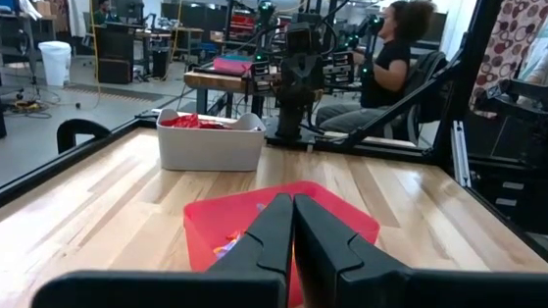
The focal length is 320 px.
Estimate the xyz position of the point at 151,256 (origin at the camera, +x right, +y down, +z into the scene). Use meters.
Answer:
(-0.137, 0.115, 0.351)

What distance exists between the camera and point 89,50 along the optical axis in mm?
5025

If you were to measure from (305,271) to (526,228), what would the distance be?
3.073 feet

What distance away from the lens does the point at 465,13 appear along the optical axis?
13.457 feet

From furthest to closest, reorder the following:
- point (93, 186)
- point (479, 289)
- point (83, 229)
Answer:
point (93, 186)
point (83, 229)
point (479, 289)

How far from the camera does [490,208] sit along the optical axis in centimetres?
56.9

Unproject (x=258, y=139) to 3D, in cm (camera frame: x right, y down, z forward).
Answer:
(-2.7, -2.6, 57.2)

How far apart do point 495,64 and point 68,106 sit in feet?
15.353

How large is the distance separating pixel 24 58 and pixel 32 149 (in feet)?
8.351

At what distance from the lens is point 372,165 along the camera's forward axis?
702 millimetres

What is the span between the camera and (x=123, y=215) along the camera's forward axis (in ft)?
1.366

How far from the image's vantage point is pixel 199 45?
5.168 meters

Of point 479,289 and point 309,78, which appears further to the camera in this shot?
point 309,78

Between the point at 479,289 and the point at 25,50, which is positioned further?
the point at 25,50

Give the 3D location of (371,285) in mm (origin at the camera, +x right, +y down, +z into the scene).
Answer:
(16, 21, 51)

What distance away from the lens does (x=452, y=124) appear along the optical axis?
72.2 cm

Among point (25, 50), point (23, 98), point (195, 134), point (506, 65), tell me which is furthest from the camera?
point (25, 50)

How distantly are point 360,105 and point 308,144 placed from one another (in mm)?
1413

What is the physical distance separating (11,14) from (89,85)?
1370mm

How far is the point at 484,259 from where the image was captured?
0.425m

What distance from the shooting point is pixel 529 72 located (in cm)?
257.2

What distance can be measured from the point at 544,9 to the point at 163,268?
3.645m

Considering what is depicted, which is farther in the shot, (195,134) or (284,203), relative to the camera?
(195,134)
